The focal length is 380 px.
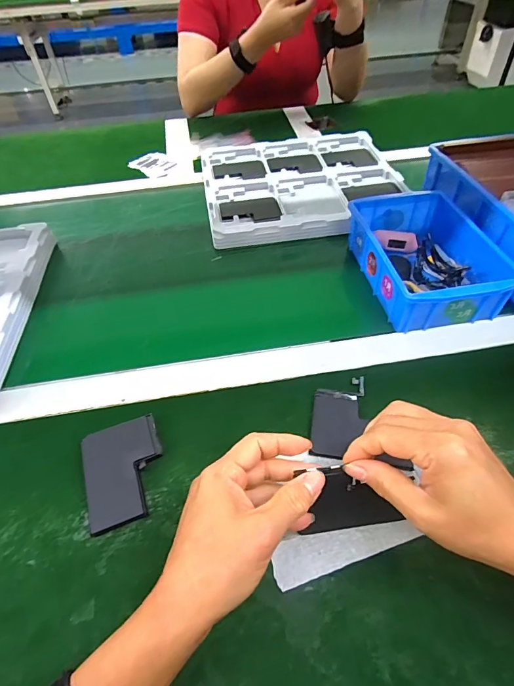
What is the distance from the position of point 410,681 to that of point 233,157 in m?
0.727

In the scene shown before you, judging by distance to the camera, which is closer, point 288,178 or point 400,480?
point 400,480

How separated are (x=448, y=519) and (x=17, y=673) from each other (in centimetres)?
29.0

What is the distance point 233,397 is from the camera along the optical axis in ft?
1.270

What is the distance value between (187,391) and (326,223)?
0.325 metres

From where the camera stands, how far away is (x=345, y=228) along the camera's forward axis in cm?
55.5

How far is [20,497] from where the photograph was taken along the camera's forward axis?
0.330m

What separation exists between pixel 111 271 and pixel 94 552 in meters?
0.359

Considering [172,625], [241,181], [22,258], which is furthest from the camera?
[241,181]

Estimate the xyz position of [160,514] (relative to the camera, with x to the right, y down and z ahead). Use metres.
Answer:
(-0.078, 0.140, 0.313)

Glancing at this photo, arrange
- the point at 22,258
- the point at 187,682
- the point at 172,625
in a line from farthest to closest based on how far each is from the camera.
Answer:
the point at 22,258, the point at 187,682, the point at 172,625

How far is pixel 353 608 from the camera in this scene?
0.268 meters

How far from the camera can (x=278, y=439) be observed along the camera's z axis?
10.83 inches

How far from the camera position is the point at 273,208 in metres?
0.590

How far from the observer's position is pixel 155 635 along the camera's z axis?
20.2cm

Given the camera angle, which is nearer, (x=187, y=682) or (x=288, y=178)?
(x=187, y=682)

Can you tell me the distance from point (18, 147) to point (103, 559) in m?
0.867

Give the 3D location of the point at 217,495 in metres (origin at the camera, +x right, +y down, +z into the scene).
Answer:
(-0.024, 0.094, 0.237)

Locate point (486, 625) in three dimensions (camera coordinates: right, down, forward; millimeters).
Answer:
(154, 189, 257)

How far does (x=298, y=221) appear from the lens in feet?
1.834

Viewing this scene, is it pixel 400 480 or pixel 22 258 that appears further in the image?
pixel 22 258

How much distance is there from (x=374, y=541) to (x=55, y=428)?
302 millimetres

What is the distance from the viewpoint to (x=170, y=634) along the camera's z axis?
0.203 meters
